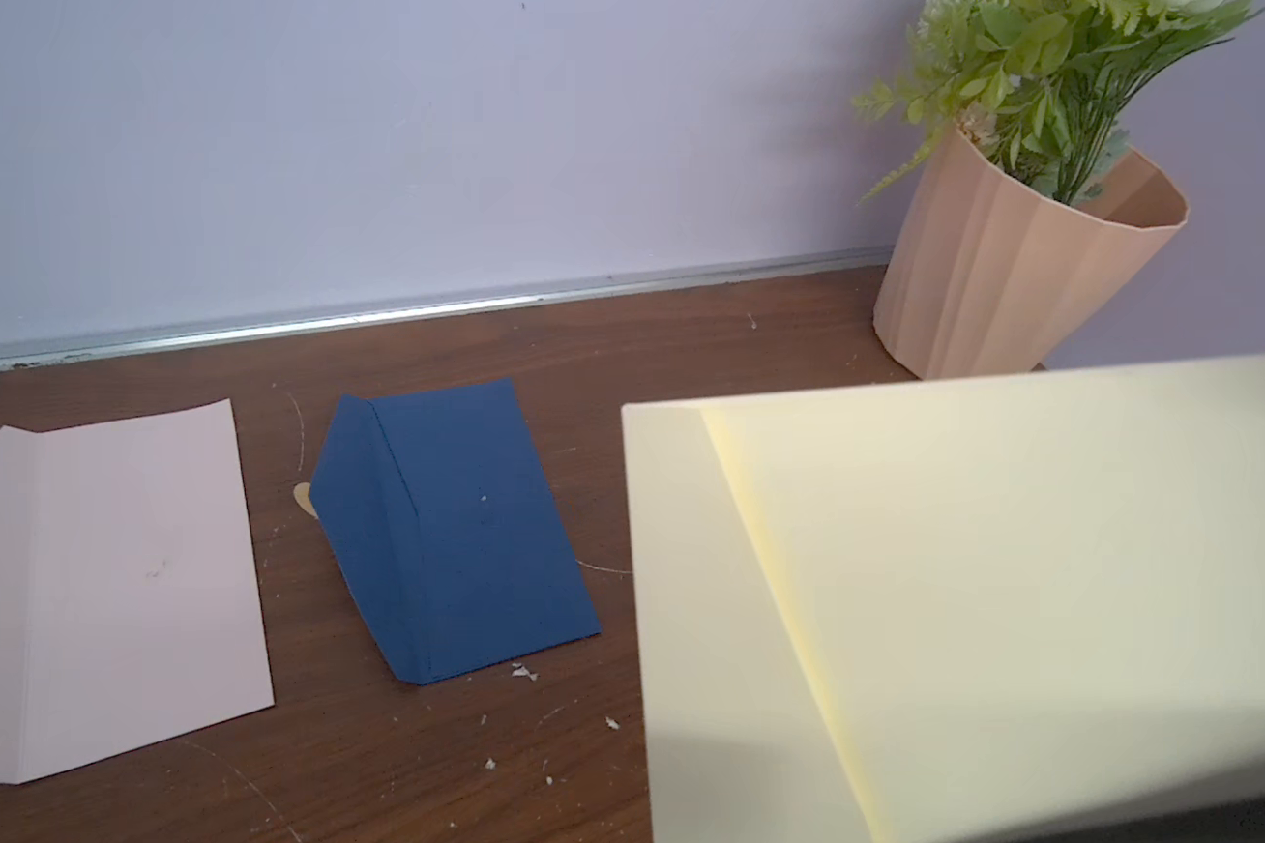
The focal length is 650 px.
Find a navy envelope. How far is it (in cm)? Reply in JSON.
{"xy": [472, 537], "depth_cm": 43.0}
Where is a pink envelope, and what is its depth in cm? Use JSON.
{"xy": [89, 578], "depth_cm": 37.2}
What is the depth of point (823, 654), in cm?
11.8
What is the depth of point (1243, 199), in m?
0.520
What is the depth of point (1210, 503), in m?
0.094
